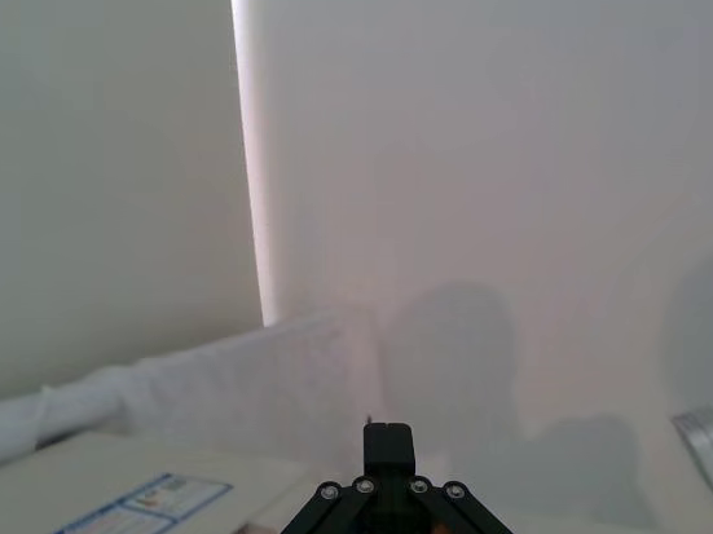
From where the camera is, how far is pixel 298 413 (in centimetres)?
79.4

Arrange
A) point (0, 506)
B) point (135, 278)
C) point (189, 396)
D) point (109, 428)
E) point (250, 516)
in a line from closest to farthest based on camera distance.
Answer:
point (250, 516), point (0, 506), point (109, 428), point (189, 396), point (135, 278)

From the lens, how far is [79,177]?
2.174ft

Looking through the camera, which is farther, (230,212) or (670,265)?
(230,212)

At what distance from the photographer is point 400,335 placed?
962 mm

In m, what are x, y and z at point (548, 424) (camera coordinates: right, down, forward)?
(0.326, 0.269, 0.876)

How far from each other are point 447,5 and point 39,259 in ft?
2.434

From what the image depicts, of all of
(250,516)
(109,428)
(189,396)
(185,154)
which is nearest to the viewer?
(250,516)

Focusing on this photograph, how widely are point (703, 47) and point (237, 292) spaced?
2.755 feet

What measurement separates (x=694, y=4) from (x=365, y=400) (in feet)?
2.694

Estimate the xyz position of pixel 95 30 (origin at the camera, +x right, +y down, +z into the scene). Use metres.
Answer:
(-0.362, -0.329, 0.698)

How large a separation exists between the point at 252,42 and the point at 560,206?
2.228ft

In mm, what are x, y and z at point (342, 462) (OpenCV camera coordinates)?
(-25, 335, 887)

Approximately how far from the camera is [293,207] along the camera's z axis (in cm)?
102.5

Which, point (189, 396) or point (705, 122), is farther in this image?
point (705, 122)

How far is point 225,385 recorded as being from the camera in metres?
0.666

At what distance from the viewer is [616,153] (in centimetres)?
79.5

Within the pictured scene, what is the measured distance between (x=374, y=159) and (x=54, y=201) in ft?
1.751

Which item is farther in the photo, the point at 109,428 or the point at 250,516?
the point at 109,428

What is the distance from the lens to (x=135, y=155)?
74.9 cm

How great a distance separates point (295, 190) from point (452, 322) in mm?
397

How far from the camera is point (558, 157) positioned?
831 mm

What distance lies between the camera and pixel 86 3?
2.256 ft
